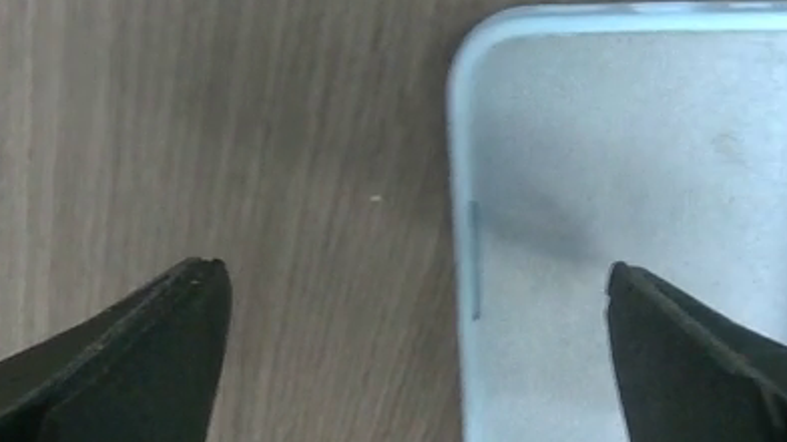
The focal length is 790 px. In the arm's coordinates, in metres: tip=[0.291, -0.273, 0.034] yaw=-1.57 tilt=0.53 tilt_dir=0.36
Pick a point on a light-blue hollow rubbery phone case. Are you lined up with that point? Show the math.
Light-blue hollow rubbery phone case: pixel (701, 145)
Where the gripper would land: (434, 233)
Error right in the image ≈ 0.051 m
Error up in the image ≈ 0.024 m
Image right, in the arm's axes = (cos(yaw), sin(yaw)) = (cos(-1.57), sin(-1.57)) = (0.001, -1.000)
Image up, in the arm's axes = (-sin(yaw), cos(yaw)) = (1.000, 0.001)
Move = error right * image right + error up * image up = 0.051 * (0.001, -1.000) + 0.024 * (1.000, 0.001) = (0.024, -0.051) m
Target = tip + move = (0.291, -0.273) + (0.024, -0.051) = (0.315, -0.324) m
Distance to move = sqrt(0.024^2 + (-0.051)^2) = 0.056 m
Lined up (within 0.02 m)? 0.056 >= 0.02, so no
